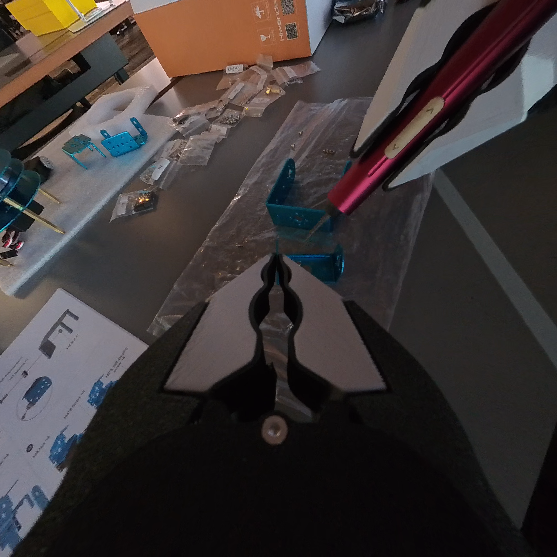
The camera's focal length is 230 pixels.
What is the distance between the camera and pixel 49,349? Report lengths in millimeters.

215

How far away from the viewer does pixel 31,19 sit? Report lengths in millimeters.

945

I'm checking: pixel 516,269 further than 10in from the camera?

no

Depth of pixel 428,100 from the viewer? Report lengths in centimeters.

11

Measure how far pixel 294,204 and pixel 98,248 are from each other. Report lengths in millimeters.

227

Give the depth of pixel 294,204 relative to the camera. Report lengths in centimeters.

22

